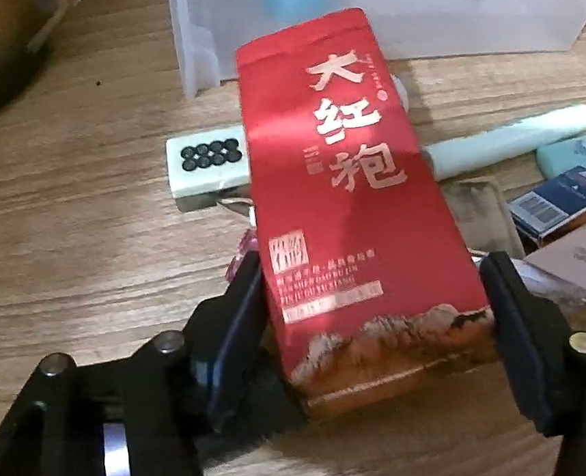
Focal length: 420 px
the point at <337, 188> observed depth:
4.5 inches
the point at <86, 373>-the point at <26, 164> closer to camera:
the point at <86, 373>
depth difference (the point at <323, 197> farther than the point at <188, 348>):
1.2 inches
